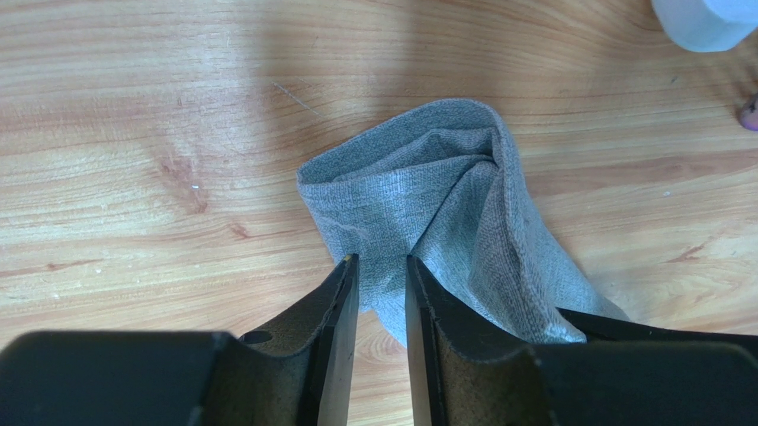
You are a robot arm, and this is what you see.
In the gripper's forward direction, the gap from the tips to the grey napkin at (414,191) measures 1.3 centimetres.
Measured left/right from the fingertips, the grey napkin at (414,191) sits 1.1 centimetres right.
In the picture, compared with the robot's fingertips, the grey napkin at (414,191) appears higher.
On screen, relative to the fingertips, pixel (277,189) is higher.
